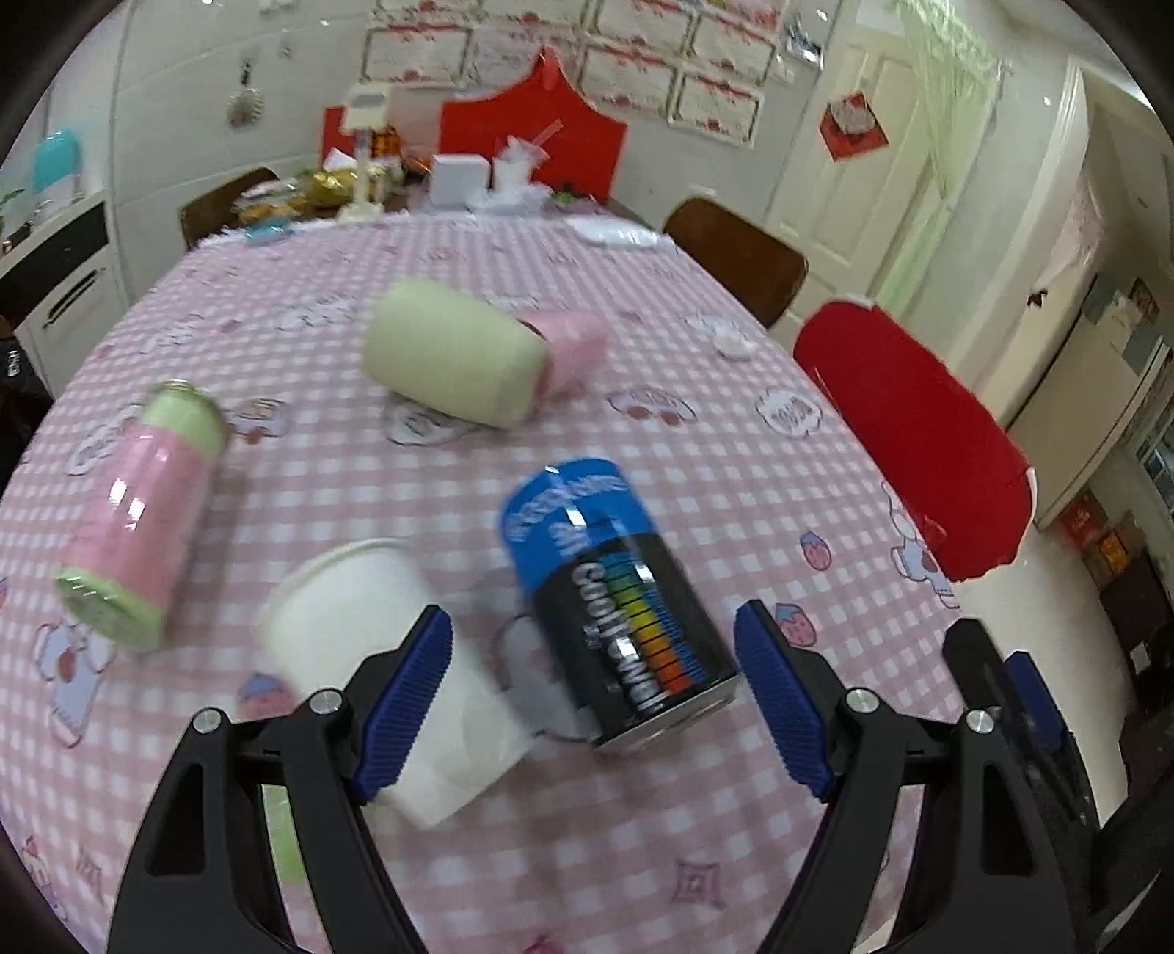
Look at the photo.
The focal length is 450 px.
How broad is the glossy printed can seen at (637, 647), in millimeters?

Roughly 57 millimeters.

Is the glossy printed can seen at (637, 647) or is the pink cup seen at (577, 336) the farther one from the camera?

It would be the pink cup.

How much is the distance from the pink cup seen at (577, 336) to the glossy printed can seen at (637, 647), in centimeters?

approx 21.9 centimeters

